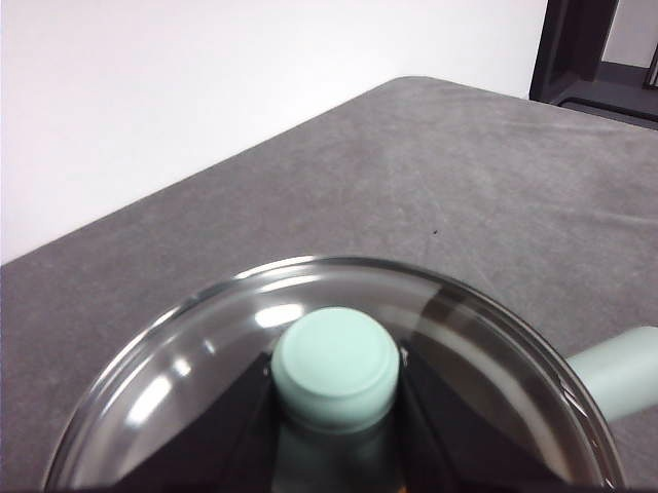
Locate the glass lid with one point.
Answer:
(207, 350)

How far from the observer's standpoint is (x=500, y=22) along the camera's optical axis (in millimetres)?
1012

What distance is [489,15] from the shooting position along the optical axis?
0.970m

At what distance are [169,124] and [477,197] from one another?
1.144 ft

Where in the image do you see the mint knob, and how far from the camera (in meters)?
(336, 364), 0.104 meters

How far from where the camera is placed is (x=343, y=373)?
0.335 ft

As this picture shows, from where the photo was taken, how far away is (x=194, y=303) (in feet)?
0.576

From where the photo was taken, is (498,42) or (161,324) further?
(498,42)

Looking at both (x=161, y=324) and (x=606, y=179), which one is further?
(x=606, y=179)

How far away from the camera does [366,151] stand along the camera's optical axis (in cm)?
60.2

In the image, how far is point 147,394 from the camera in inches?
6.23

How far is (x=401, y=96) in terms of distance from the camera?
2.445 feet

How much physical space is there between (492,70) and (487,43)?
8.3 centimetres

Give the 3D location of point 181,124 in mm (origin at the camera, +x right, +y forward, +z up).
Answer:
(-176, 530, 139)

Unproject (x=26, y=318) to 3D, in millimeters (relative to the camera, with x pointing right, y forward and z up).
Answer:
(-257, 388, -60)

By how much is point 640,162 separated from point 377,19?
1.368 ft

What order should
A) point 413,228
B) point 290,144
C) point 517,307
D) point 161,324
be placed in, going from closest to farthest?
point 161,324 → point 517,307 → point 413,228 → point 290,144

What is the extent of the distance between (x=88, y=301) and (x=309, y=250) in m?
0.196

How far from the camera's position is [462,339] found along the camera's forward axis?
0.180m
